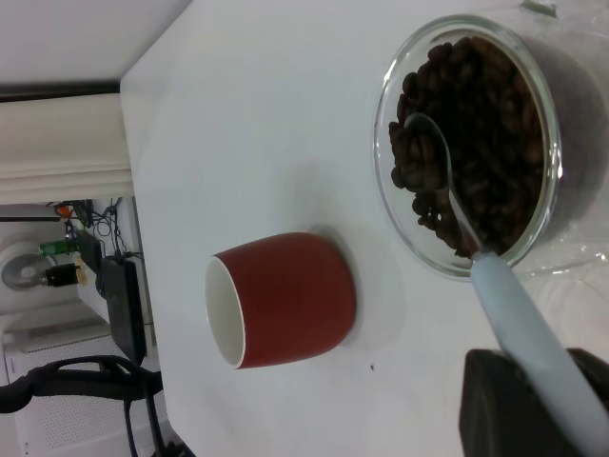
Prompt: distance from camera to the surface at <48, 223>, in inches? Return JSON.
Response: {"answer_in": 105.9}

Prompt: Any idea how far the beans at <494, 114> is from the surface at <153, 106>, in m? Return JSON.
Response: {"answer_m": 0.671}

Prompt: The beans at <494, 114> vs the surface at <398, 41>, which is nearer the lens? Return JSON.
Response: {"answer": "beans at <494, 114>"}

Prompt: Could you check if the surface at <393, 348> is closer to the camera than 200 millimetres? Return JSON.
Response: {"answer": false}

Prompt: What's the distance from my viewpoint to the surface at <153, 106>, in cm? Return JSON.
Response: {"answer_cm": 79.7}

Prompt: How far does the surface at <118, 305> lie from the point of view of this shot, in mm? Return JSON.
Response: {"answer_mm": 1542}

